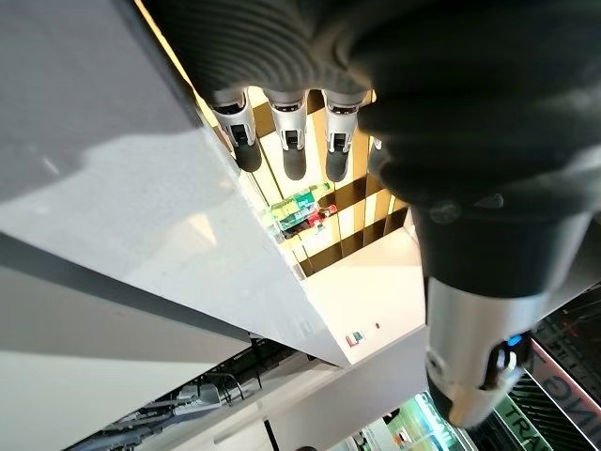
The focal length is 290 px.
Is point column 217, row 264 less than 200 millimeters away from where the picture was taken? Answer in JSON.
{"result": true}
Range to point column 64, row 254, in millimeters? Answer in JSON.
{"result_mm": 80}
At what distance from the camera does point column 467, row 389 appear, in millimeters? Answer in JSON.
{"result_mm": 94}
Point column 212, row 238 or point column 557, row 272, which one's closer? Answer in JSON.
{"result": "point column 557, row 272"}
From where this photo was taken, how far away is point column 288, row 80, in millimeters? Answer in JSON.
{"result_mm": 77}
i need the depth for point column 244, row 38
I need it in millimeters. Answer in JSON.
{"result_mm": 64}
